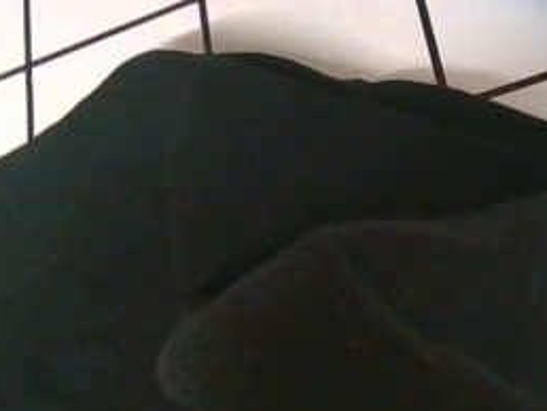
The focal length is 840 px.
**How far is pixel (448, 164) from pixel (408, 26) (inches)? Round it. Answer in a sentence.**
In the real scene, pixel (448, 164) and pixel (408, 26) are separated by 3 in, point to point.

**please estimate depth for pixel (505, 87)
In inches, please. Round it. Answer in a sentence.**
Seen from the camera, pixel (505, 87) lies at a depth of 13 in.

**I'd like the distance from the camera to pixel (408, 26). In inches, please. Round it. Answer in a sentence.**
The camera is separated from pixel (408, 26) by 14 in.

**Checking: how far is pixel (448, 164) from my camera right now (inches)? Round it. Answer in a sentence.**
The estimated depth of pixel (448, 164) from the camera is 12 in.

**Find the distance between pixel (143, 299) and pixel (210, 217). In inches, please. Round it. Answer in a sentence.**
As the crow flies, pixel (143, 299) to pixel (210, 217) is 2 in.

